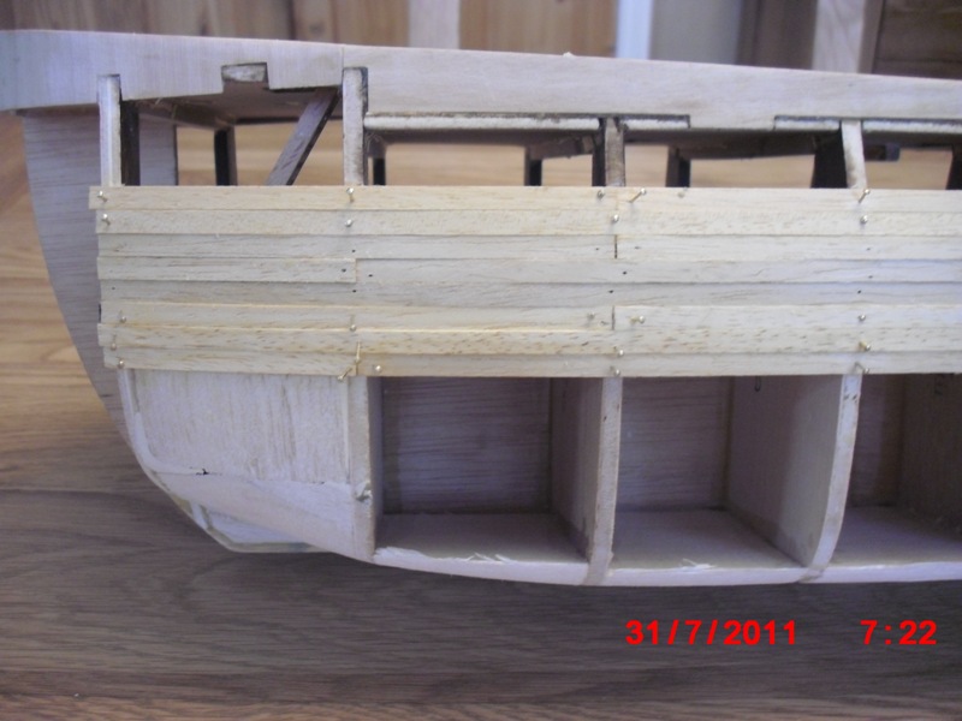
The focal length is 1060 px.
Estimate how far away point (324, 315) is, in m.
0.265
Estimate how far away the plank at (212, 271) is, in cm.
26.7
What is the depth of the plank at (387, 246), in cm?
26.6
